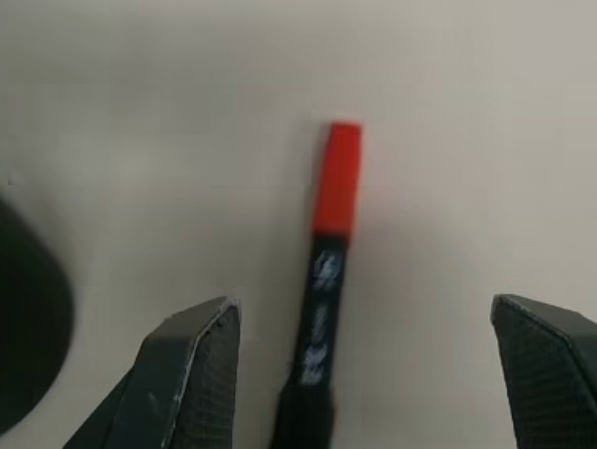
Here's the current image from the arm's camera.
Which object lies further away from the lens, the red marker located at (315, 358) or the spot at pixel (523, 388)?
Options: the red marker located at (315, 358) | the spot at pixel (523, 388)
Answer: the red marker located at (315, 358)
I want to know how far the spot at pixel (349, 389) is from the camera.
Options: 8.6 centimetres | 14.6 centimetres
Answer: 14.6 centimetres
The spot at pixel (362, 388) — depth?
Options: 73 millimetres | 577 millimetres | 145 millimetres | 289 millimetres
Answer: 145 millimetres
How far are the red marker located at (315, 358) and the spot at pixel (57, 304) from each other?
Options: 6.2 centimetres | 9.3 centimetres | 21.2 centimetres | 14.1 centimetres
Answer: 6.2 centimetres
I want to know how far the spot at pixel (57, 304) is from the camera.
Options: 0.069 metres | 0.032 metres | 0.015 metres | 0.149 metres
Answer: 0.149 metres
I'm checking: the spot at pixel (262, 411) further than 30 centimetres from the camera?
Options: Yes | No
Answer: No
